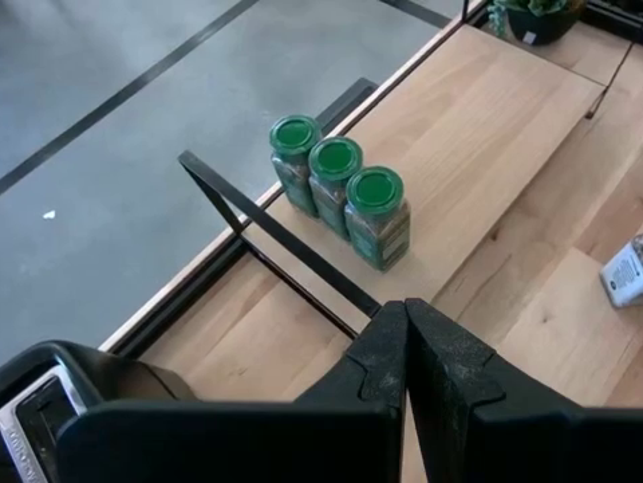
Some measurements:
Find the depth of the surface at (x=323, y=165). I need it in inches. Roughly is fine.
about 14 in
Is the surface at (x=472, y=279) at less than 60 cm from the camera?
yes
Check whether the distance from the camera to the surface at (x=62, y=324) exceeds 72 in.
no
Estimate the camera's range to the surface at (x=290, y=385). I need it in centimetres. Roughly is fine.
about 42 cm
